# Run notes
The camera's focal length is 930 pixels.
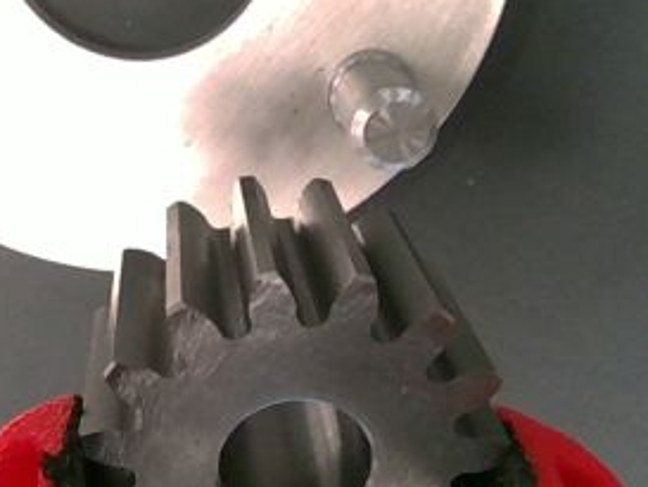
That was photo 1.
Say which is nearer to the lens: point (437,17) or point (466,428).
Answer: Point (466,428)
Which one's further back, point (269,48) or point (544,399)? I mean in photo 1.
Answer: Point (544,399)
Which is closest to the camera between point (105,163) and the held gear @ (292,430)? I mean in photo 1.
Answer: The held gear @ (292,430)
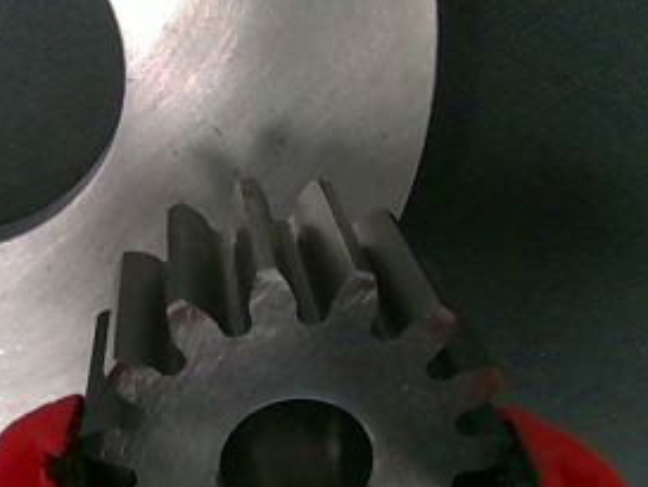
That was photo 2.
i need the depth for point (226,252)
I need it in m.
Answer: 0.103m
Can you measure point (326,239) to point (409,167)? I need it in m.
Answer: 0.041m
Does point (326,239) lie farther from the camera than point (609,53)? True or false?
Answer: False
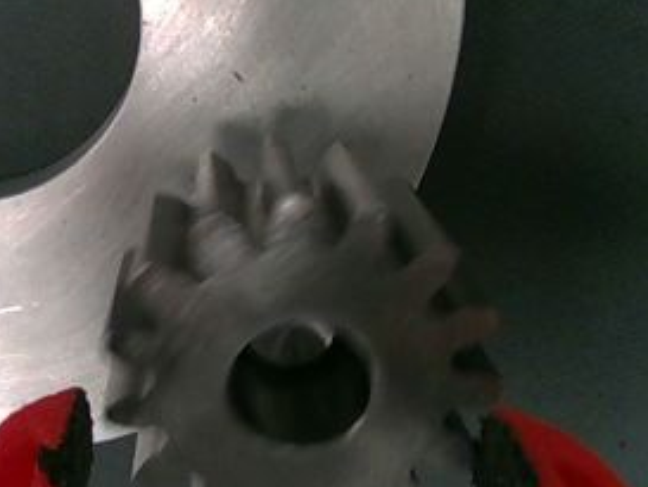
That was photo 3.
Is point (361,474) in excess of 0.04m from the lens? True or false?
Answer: True
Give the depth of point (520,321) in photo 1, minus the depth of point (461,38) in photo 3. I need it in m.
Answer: 0.072m
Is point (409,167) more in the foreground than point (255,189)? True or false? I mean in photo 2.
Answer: False
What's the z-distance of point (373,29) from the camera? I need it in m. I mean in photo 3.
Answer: 0.122m
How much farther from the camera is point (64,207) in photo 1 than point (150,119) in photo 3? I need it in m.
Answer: 0.051m
